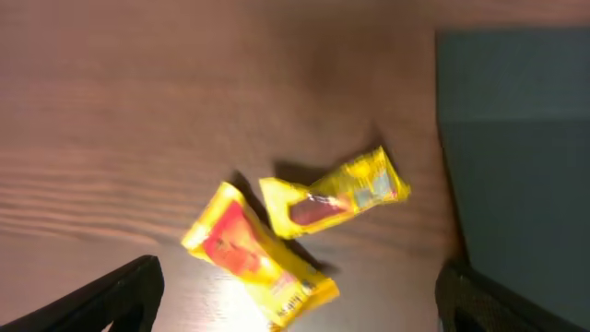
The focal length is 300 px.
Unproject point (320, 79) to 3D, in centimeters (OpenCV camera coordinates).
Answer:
(2.0, -7.5, 26.0)

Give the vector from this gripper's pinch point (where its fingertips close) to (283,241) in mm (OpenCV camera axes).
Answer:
(-11, 32, 167)

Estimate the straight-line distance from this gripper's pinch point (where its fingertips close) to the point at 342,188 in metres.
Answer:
0.15

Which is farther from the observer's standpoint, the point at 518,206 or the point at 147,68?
the point at 147,68

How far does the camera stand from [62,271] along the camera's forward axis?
0.27 m

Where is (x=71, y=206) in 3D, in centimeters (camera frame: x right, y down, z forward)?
(-20.5, 3.6, 27.0)

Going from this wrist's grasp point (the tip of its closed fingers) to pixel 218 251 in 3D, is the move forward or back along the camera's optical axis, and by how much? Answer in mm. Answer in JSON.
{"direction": "forward", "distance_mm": 140}

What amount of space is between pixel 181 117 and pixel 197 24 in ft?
0.28

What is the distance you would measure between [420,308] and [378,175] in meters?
0.12

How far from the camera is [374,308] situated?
0.26 metres

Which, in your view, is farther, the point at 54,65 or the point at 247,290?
the point at 54,65

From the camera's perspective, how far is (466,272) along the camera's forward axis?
8.0cm

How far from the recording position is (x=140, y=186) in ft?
0.88

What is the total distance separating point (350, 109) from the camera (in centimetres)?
25.9

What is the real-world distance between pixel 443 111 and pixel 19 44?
0.38 metres

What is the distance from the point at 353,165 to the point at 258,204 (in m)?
0.09

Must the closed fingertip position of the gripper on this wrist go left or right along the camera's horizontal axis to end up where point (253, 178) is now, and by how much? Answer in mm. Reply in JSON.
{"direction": "left", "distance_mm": 38}

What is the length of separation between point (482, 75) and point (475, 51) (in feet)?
0.07

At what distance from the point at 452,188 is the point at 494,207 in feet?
0.11

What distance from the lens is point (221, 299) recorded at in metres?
0.27

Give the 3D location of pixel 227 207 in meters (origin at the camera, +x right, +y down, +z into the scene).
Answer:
(-0.057, 0.033, 0.244)

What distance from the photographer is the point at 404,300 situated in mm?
259

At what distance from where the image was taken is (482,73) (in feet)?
0.83

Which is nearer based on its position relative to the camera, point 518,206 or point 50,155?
point 518,206

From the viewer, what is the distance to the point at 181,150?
0.27m
